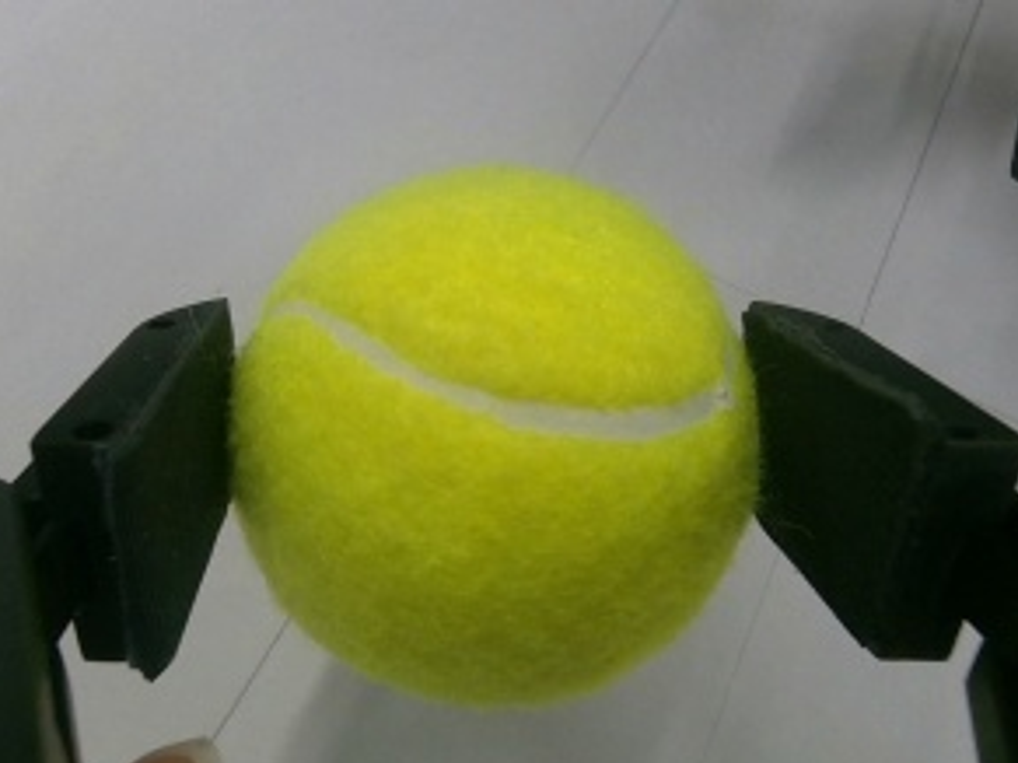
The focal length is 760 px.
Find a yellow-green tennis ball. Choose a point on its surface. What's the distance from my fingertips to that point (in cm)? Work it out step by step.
Where the fingertips would meet: pixel (471, 387), depth ≈ 10.8 cm
Yellow-green tennis ball: pixel (495, 407), depth ≈ 6.6 cm
Ahead = object depth - fingertip depth = 6.6 - 10.8 = -4.2 cm
Right of the fingertips ≈ 0.0 cm
Down from the fingertips ≈ 0.4 cm
Distance = √(ahead² + right² + down²) = √((-4.2)² + 0.0² + 0.4²) = 4.2 cm
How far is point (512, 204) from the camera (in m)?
0.078
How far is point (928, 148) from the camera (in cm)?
24.2
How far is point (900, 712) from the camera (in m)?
0.167
